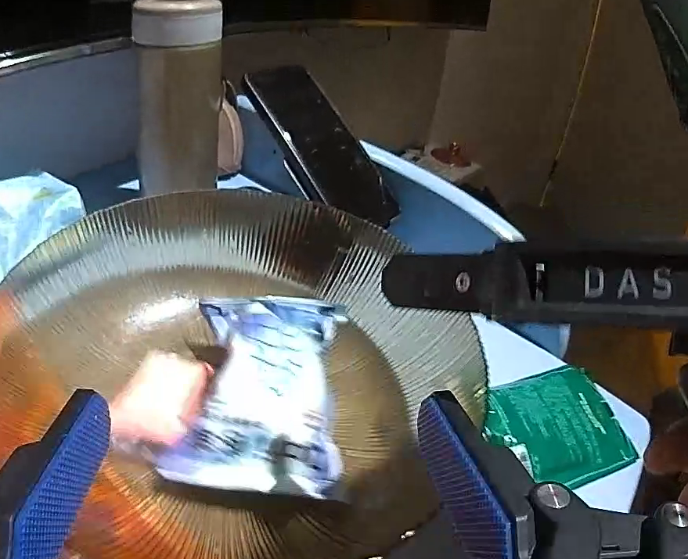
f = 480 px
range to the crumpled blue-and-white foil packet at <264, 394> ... 240 mm
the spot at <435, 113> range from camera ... 1095 mm
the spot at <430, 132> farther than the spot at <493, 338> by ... 752 mm
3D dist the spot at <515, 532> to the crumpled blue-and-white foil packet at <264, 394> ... 185 mm
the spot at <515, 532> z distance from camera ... 70 mm
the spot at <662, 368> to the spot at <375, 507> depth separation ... 1288 mm
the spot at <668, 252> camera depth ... 86 mm
